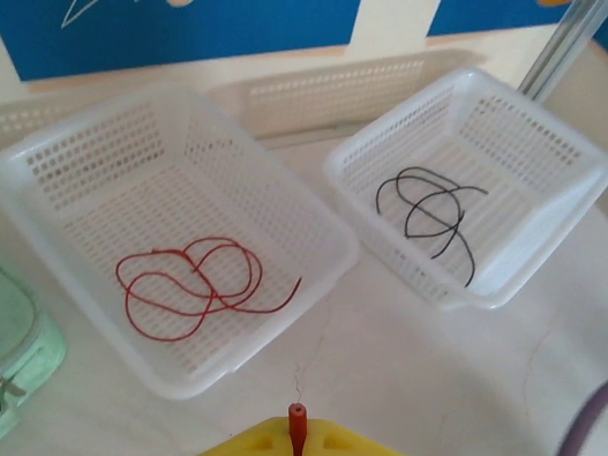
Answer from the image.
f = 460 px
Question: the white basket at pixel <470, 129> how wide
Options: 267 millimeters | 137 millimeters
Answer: 267 millimeters

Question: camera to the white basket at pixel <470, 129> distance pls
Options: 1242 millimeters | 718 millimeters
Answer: 718 millimeters

